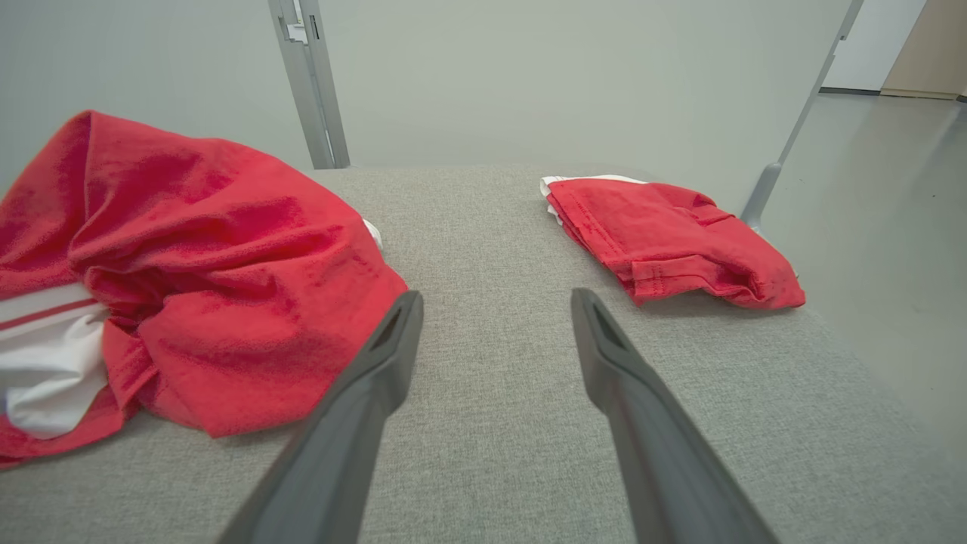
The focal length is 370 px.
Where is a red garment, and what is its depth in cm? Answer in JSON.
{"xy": [227, 258], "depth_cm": 17.0}
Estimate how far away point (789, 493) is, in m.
0.17
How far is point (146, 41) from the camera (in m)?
0.55
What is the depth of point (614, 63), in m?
0.65
